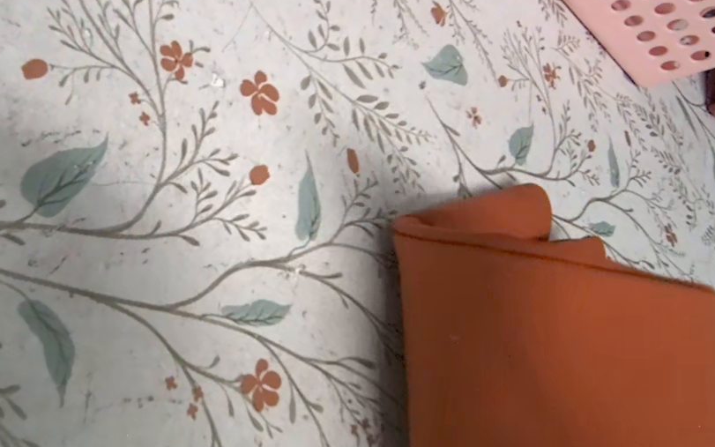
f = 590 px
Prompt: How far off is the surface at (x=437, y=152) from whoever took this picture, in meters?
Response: 0.286 m

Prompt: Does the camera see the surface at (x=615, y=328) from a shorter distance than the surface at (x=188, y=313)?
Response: nope

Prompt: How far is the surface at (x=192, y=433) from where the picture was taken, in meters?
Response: 0.166 m

